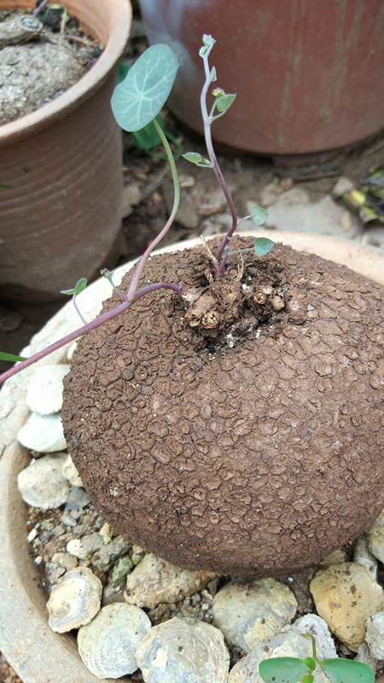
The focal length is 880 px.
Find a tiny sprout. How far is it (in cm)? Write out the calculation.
Position in the image: (73, 294)
Edges: (80, 277), (83, 323)
Apparent span = √((83 − 80)² + (323 − 277)²) = 46 px
Physical span ≈ 2.1 cm
Depth = focal length × physical span / apparent span = 880 × 2.1 / 46 = 40.2 cm
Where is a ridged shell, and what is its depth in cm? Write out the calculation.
Position in the image: (113, 639)
Edges: (92, 673), (135, 605)
Apparent span = √((135 − 92)² + (673 − 605)²) = 80 px
Physical span ≈ 4.1 cm
Depth = focal length × physical span / apparent span = 880 × 4.1 / 80 = 45.1 cm
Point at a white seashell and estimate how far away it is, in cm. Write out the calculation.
Position in the image: (253, 610)
Edges: (213, 622), (294, 598)
Apparent span = √((294 − 213)² + (622 − 598)²) = 84 px
Physical span ≈ 4.4 cm
Depth = focal length × physical span / apparent span = 880 × 4.4 / 84 = 46.1 cm
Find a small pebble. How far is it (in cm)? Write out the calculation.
Position in the image: (162, 582)
Edges: (125, 586), (214, 575)
Apparent span = √((214 − 125)² + (586 − 575)²) = 90 px
Physical span ≈ 4.8 cm
Depth = focal length × physical span / apparent span = 880 × 4.8 / 90 = 46.9 cm
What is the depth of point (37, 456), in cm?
52.9
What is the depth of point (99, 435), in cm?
42.4
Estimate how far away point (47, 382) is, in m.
0.52
